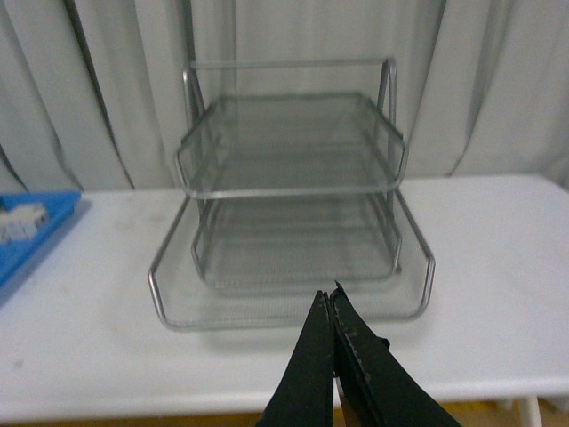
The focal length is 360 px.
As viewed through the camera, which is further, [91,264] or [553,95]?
[553,95]

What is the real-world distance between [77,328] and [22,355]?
2.35 inches

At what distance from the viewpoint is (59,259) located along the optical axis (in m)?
0.561

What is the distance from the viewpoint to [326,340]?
0.077 metres

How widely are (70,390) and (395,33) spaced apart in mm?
677

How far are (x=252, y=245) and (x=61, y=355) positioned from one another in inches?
11.37

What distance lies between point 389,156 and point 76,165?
2.017 ft

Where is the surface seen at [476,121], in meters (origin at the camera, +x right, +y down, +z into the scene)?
(0.368, -0.185, 0.673)

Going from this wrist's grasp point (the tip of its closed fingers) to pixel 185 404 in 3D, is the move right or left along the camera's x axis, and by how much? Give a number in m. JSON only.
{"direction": "left", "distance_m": 0.108}

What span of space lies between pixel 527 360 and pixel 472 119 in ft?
1.539

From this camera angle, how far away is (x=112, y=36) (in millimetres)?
574

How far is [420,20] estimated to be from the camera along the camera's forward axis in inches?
22.87

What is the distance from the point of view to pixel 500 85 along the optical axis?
2.059 feet

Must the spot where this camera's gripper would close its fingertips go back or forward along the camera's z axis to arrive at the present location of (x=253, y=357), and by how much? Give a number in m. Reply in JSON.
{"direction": "forward", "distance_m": 0.292}

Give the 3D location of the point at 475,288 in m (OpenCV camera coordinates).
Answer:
(0.257, 0.096, 0.475)

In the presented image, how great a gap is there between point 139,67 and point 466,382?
65.9 centimetres

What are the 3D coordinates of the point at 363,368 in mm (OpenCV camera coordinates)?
(15, 29, 69)

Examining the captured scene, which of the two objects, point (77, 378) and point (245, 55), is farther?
point (245, 55)

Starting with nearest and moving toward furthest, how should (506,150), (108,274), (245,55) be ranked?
(108,274) < (245,55) < (506,150)

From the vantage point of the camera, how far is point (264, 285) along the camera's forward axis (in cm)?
49.2

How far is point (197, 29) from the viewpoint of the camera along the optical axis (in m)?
0.573

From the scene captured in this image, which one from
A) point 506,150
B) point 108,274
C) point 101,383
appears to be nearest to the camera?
point 101,383

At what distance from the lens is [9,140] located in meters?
0.677

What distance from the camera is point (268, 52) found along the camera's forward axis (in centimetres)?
60.2

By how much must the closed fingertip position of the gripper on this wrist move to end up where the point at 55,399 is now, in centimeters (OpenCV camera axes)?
(-24.4, 16.5, 26.0)

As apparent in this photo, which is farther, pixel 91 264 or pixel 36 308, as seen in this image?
pixel 91 264

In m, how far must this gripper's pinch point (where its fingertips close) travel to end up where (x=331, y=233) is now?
0.495
